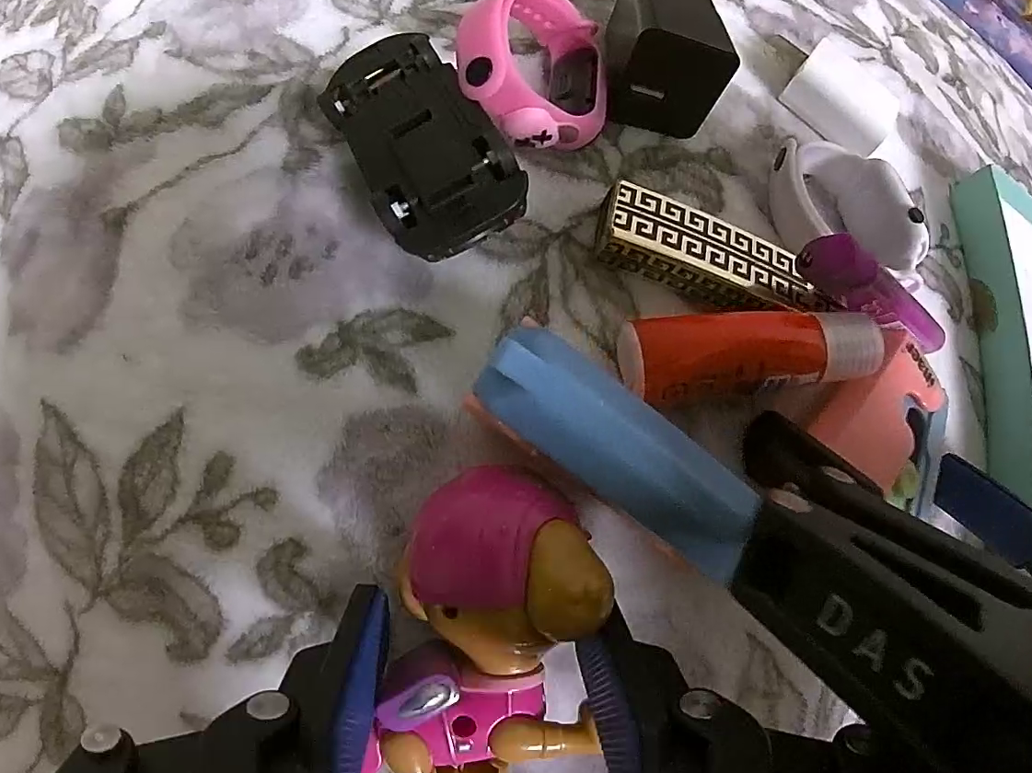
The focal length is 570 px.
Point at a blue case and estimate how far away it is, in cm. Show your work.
Pixel: (537, 385)
Opposite edges: (594, 490), (654, 410)
Apparent size = sqrt((654 - 594)^2 + (490 - 410)^2) = 100 px
Real size ≈ 1.9 cm
Distance = focal length * real size / apparent size = 570 * 1.9 / 100 = 10.8 cm
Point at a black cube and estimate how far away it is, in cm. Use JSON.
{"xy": [670, 52], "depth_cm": 12.1}
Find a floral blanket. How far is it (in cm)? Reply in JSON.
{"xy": [98, 373], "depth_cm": 12.6}
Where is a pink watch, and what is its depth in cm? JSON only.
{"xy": [562, 119], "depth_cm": 12.5}
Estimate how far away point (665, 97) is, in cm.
13.8
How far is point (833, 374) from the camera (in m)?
0.123
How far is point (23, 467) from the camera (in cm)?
12.0
